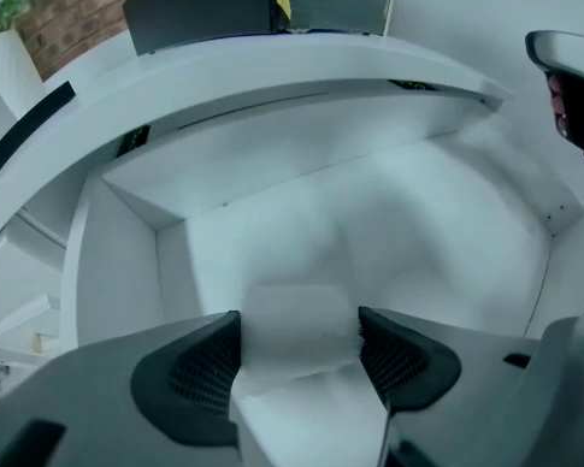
Can you tell me which is farther away, the point at (361, 329) or the point at (207, 340)?
The point at (361, 329)
Can you tell me which is farther away, the point at (236, 349) or the point at (193, 346)?
The point at (236, 349)
Can you tell me which is farther away, the point at (411, 332) or the point at (370, 336)?
The point at (370, 336)
From the point at (370, 336), how far is the point at (193, 346)? Report lengths in centimeters.
7.7 cm
What is the depth value of the point at (379, 379)? Report lengths in centimeters.
6.7 cm
What is the direct line distance between the point at (236, 349) and the point at (361, 329)? Report lengths in centimeters.
6.5 cm
If you measured straight from the point at (379, 379) to the point at (411, 332) with a ruler, what would you get? Report lengths in centimeters.
3.1 cm
